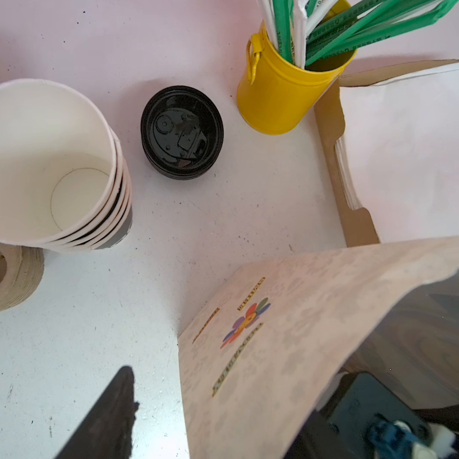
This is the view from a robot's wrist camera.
[request] To get to the black lid, must the napkin box seen at (355,219) move right or left in the picture?
[reply] left
[request] Toward the black lid in the image: is the napkin box seen at (355,219) moved up or down?
[reply] up
[request] Does the black lid span less than 2 inches in width? Yes or no?
[reply] no
